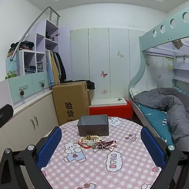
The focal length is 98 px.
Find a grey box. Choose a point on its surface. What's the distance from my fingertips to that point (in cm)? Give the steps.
Where the fingertips would meet: pixel (101, 126), depth ≈ 12.9 cm
Grey box: pixel (93, 125), depth ≈ 42.6 cm
Ahead = object depth - fingertip depth = 42.6 - 12.9 = 29.7 cm
Right of the fingertips ≈ -3.5 cm
Down from the fingertips ≈ 7.6 cm
Straight-line distance = sqrt(ahead^2 + right^2 + down^2) = sqrt(29.7^2 + (-3.5)^2 + 7.6^2) = 30.9 cm
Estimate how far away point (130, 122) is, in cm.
53.4
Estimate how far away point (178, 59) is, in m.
1.562
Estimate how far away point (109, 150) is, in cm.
35.4
